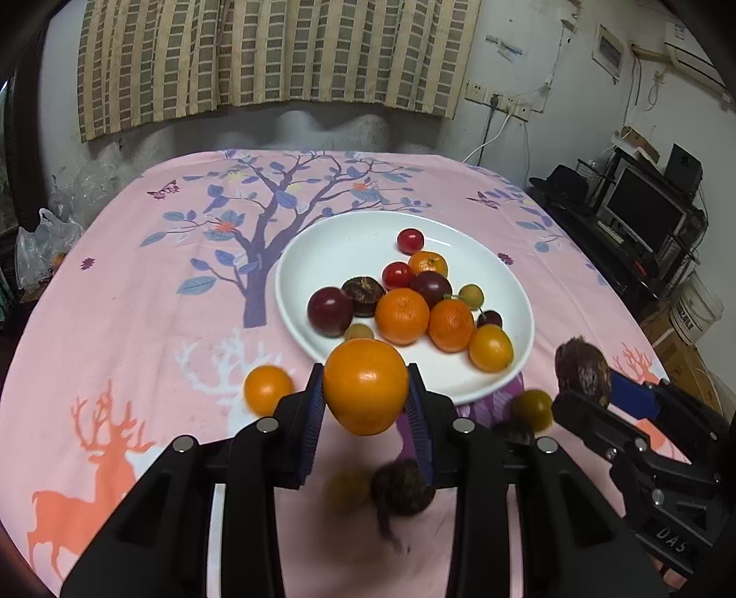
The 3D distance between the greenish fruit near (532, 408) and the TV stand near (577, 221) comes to 1.103 m.
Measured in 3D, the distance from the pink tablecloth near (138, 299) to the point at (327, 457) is 0.248 m.
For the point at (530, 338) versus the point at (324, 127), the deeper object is the point at (324, 127).
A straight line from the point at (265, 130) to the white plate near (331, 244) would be 0.809 m long.
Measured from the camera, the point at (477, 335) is 0.222 m away.
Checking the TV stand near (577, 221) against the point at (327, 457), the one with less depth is the point at (327, 457).
